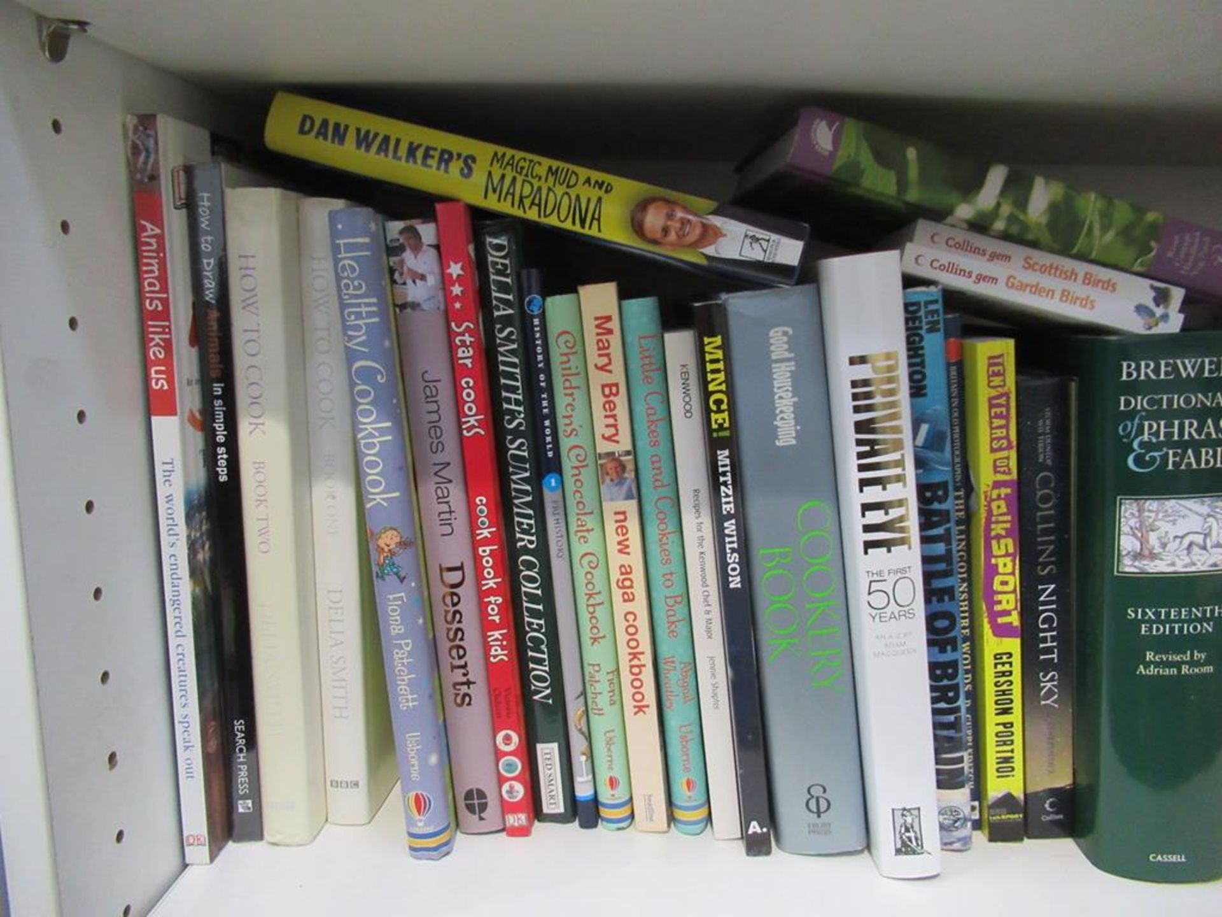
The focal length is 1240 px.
**Question:** What's the spatial distance between the green hardcover book at (664, 564) and the grey book spine at (798, 570)? (Unit: centimetres) No need to be exact. Answer in a sentence.
**Answer:** The direct distance between the green hardcover book at (664, 564) and the grey book spine at (798, 570) works out to 5 centimeters.

**Question:** Measure longest side of the hardcover book at (180, 476). (Unit: centimetres) No need to be exact. Answer in a sentence.
**Answer:** The actual length of the hardcover book at (180, 476) is close to 29 centimeters.

**Question:** Is the paperback book at (393, 530) the larger one, or is the green hardcover book at (664, 564)? Answer in a sentence.
**Answer:** Physically, out of the green hardcover book at (664, 564) and the paperback book at (393, 530), the larger is the paperback book.

**Question:** Which has the bigger maximum extent, the yellow book at (539, 187) or the red book spine at (487, 514)? Answer in a sentence.
**Answer:** Looking at the yellow book at (539, 187) and the red book spine at (487, 514), the one that is larger in reality is the red book spine.

